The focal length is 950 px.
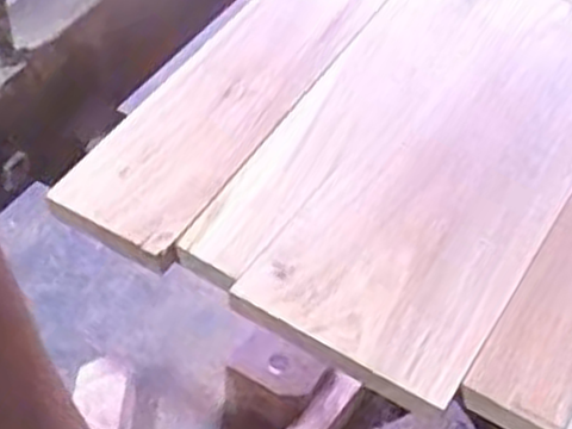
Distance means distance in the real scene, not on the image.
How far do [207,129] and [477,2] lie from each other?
0.31 m

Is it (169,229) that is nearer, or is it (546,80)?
(169,229)

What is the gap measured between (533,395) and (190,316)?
0.87m

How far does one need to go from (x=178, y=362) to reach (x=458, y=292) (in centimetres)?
80.3

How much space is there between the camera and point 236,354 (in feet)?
4.34

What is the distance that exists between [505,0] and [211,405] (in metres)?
0.72

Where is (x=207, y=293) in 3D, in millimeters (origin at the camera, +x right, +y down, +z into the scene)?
(-114, 116, 1381)

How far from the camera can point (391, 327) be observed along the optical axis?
589mm

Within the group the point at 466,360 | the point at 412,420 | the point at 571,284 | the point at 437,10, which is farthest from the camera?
the point at 412,420

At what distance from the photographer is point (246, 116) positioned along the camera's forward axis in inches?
28.80

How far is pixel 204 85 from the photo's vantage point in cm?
74.3

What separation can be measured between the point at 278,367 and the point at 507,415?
0.75m

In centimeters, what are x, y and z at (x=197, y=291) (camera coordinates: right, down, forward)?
(-13.1, 11.4, 139.7)

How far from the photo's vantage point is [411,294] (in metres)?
0.61

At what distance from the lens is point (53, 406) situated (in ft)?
1.07

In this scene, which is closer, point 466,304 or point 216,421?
point 466,304

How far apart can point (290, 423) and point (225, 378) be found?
0.11m

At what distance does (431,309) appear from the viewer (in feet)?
1.98

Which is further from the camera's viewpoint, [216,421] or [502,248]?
[216,421]

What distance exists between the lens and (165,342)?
1.38 m

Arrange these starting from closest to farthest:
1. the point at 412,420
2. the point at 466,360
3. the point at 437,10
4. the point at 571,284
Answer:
the point at 466,360
the point at 571,284
the point at 437,10
the point at 412,420

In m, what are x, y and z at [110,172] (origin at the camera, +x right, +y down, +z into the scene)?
(-0.123, -0.030, 0.663)

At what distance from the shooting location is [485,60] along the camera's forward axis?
0.80 m
